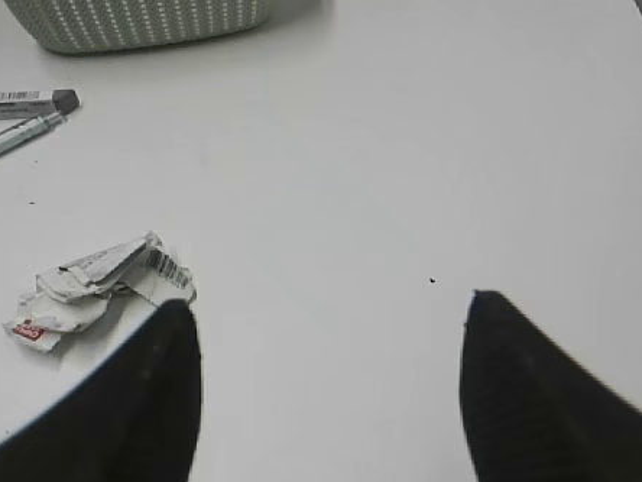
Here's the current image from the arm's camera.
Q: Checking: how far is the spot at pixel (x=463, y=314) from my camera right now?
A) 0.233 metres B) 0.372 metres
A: B) 0.372 metres
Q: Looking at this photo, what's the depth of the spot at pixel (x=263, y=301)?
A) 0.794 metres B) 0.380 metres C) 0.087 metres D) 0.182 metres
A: B) 0.380 metres
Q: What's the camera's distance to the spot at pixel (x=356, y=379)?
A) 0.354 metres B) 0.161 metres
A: A) 0.354 metres
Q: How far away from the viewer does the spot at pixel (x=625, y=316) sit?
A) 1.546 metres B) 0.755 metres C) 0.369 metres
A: C) 0.369 metres
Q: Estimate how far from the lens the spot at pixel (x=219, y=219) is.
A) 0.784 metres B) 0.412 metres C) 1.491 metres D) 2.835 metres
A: B) 0.412 metres
